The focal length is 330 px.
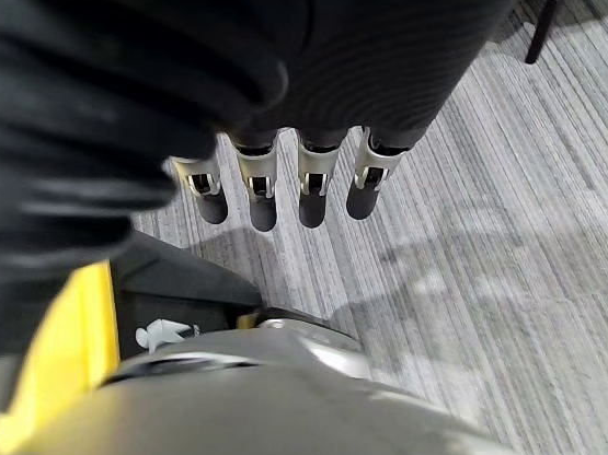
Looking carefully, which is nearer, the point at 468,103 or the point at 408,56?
the point at 408,56

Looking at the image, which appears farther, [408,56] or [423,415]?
[423,415]

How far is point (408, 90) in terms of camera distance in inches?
2.97

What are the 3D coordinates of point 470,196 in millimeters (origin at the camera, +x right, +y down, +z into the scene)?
(264, -50, 536)

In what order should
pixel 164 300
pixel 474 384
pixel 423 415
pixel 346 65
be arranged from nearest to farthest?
pixel 346 65 < pixel 423 415 < pixel 164 300 < pixel 474 384

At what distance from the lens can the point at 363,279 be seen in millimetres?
558

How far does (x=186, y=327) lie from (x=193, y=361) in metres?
0.217

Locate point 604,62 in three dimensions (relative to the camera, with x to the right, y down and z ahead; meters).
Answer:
(0.457, -0.251, 0.515)

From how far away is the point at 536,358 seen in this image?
0.457 meters

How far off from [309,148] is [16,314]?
91 mm

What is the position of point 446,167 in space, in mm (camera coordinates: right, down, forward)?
(235, -99, 558)

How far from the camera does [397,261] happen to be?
54.8 centimetres

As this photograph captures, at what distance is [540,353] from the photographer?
1.499ft

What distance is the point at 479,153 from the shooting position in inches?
21.54

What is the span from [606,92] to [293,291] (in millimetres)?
576

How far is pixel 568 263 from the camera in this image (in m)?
0.473

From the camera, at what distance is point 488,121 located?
0.554 metres

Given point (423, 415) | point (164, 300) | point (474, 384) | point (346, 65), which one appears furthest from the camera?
point (474, 384)

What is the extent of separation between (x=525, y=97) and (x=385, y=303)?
1.306ft

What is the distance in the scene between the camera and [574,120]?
51.2 cm

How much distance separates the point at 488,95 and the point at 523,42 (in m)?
0.103

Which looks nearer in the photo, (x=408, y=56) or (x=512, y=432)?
(x=408, y=56)

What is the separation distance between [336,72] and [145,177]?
0.133ft
